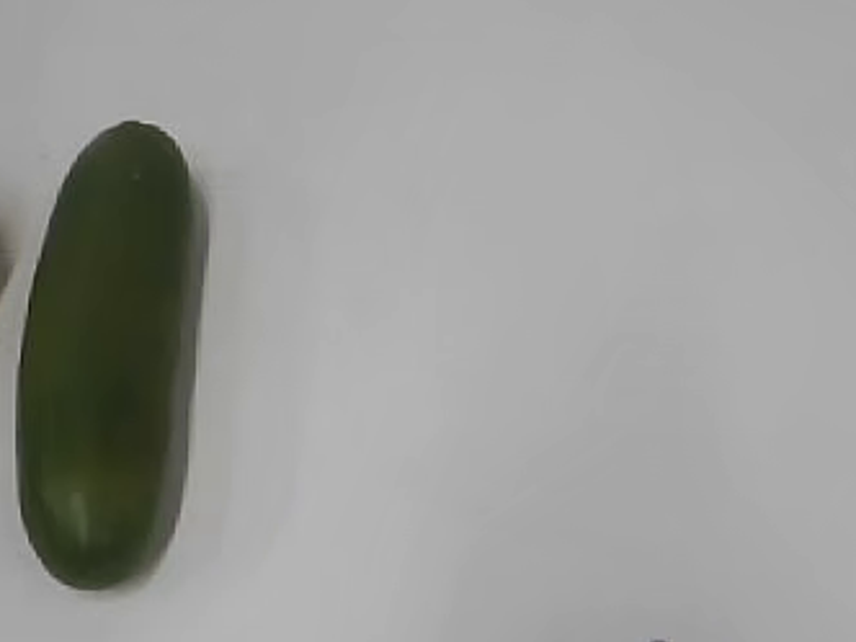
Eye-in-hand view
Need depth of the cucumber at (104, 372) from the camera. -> 36.8cm
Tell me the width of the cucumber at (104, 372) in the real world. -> 5.4cm
